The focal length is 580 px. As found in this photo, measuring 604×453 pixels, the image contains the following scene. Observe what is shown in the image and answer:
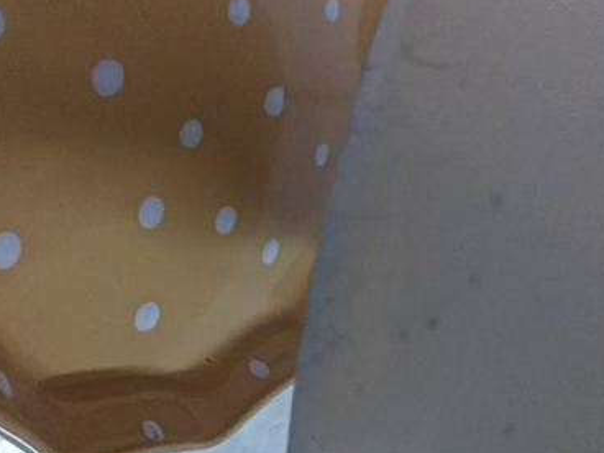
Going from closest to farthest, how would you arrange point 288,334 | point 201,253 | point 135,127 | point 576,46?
point 576,46 → point 135,127 → point 201,253 → point 288,334

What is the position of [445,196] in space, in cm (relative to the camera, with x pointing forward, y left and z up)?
(6.2, -1.6, 0.3)

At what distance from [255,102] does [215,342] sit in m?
0.067

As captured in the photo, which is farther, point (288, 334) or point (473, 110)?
point (288, 334)

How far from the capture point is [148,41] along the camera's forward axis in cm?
11.4

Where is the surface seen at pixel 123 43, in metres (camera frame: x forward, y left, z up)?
(0.110, 0.036, 0.037)

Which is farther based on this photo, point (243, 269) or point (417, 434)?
point (243, 269)

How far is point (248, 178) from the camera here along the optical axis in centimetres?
15.1

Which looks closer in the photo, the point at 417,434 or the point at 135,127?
the point at 417,434

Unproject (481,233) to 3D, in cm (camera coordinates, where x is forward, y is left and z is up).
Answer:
(5.8, -1.9, -0.1)

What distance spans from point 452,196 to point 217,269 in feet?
0.327

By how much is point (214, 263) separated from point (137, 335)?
28 mm

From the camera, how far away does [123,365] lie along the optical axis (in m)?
0.136

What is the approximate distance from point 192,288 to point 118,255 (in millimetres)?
27

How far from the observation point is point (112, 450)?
123mm

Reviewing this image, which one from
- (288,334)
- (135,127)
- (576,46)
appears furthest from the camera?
(288,334)

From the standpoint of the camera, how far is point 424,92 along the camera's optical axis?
2.63 inches

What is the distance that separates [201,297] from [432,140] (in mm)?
99

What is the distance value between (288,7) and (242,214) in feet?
0.181

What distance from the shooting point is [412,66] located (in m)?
0.069

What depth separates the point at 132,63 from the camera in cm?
11.3

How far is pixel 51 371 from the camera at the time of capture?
119 mm

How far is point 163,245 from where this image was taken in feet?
0.440
